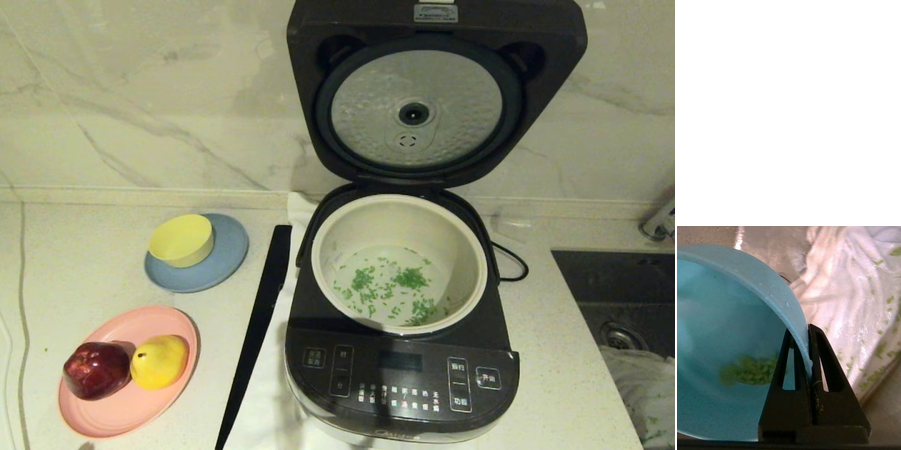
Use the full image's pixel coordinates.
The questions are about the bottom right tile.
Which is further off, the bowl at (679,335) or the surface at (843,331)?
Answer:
The surface at (843,331).
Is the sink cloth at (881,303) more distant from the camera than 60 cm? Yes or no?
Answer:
No.
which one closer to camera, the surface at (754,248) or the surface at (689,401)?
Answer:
The surface at (689,401).
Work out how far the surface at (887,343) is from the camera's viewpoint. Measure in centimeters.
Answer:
Roughly 36.9 cm.
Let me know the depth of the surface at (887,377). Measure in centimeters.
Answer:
Roughly 39.5 cm.
